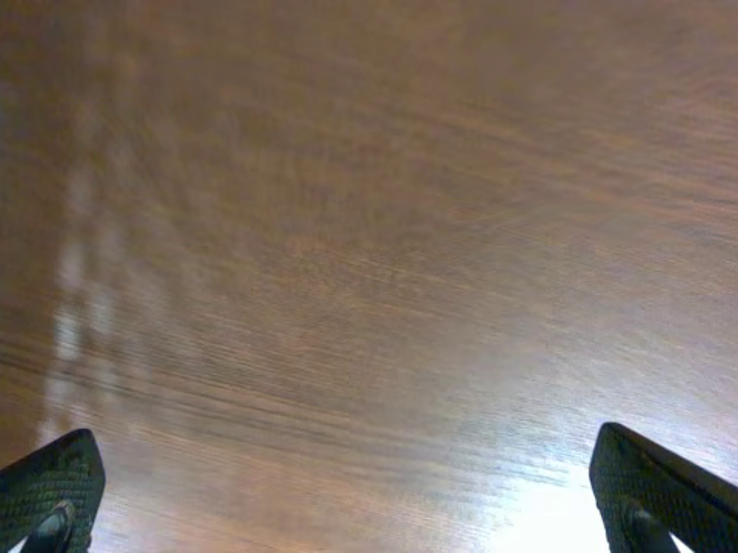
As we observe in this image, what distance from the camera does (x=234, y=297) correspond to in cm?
25.1

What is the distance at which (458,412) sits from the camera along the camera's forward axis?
25.7 centimetres

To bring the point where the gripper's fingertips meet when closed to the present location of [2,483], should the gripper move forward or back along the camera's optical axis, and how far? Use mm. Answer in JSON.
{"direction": "back", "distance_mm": 26}

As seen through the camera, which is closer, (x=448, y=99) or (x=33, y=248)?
(x=448, y=99)

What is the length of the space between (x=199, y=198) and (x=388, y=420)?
0.484ft

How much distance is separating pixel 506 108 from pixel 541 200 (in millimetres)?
45

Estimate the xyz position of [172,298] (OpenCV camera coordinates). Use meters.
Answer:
(-0.101, 0.011, 0.253)

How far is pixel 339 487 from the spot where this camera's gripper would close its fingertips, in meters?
0.195

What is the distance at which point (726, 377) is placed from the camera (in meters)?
0.246

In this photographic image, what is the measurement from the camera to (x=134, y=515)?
0.284 meters

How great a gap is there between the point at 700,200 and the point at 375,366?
168 mm

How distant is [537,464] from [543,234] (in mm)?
121

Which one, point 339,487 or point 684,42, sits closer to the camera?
point 684,42

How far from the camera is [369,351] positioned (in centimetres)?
25.3

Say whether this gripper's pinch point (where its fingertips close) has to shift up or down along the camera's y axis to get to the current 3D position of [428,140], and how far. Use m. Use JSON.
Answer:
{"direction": "up", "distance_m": 0.096}

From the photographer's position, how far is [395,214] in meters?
0.237

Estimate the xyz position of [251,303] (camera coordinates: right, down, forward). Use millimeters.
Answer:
(-60, 14, 251)

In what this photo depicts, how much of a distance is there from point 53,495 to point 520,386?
0.217 m

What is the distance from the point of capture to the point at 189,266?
0.248 m

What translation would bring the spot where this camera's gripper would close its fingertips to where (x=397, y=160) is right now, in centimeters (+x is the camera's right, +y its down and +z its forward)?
(1.7, -8.7, 13.6)

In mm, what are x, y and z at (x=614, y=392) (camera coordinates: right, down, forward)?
(121, 57, 250)

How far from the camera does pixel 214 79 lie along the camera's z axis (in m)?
0.228

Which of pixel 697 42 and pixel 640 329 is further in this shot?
pixel 640 329

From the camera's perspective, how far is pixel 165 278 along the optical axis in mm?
251

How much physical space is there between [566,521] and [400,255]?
6.67 inches
